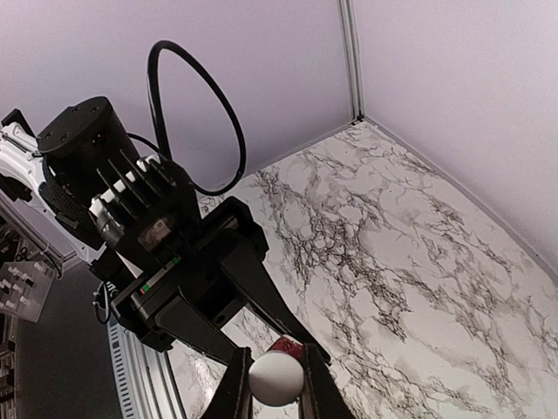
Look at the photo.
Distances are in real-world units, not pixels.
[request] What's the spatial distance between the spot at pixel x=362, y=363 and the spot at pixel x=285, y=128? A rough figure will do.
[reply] Close to 25 inches.
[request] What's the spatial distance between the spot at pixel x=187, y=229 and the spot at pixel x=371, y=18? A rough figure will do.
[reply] Close to 29 inches.
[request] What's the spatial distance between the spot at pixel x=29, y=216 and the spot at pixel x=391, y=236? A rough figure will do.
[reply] Close to 35 inches.
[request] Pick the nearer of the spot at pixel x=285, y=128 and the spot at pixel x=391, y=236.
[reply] The spot at pixel x=391, y=236, I think.
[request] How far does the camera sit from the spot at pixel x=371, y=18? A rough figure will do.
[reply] Somewhere near 24 inches.
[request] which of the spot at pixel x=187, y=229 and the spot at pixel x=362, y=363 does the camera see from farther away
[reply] It's the spot at pixel x=362, y=363.
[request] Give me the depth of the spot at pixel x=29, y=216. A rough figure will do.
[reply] It's 25 inches away.
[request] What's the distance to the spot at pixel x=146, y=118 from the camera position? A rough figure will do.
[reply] Its depth is about 25 inches.
